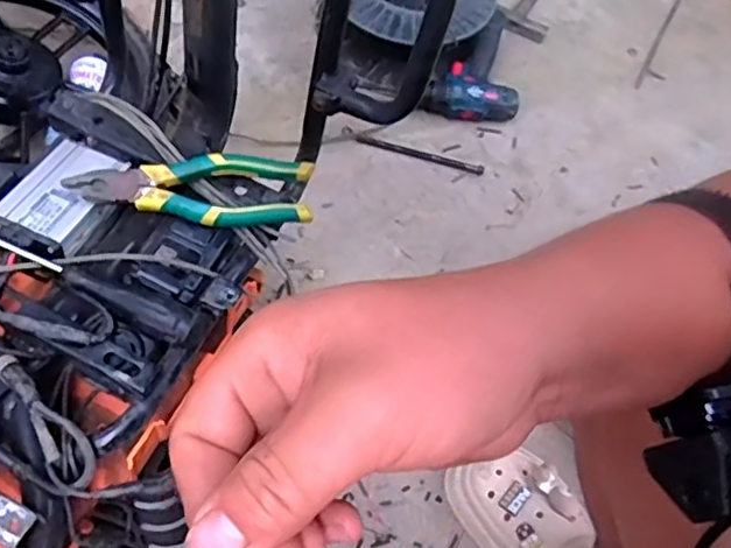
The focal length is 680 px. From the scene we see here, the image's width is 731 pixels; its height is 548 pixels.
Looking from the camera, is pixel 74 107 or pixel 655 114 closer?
pixel 74 107

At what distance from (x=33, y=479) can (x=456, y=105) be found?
0.811 m

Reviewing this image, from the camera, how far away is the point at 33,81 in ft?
2.770

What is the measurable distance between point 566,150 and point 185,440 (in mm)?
1015

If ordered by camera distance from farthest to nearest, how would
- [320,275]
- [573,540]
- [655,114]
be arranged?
[655,114] → [320,275] → [573,540]

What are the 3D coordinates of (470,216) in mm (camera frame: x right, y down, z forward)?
(151, -83, 989)

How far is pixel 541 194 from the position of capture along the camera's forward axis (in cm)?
103.7

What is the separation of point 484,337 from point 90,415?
42.5 centimetres

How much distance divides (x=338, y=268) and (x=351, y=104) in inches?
16.03

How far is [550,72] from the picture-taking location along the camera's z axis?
1.192 m

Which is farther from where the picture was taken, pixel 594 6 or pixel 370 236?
pixel 594 6

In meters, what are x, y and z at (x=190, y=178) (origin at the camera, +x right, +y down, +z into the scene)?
(-0.143, -0.078, 0.547)

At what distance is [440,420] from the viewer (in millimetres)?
180

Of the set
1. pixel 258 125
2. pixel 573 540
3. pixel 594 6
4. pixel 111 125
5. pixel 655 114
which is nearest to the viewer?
pixel 111 125

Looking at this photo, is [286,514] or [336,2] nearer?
[286,514]

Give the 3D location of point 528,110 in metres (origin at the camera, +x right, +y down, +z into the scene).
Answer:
(0.267, -0.268, 1.129)

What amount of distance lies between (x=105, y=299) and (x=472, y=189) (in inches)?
25.43

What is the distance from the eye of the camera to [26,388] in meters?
0.451

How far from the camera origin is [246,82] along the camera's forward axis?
3.388 feet

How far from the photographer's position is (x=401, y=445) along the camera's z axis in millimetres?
177

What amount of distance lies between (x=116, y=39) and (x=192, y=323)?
0.906 feet

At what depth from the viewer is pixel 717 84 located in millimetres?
1300

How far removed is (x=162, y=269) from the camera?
524 millimetres
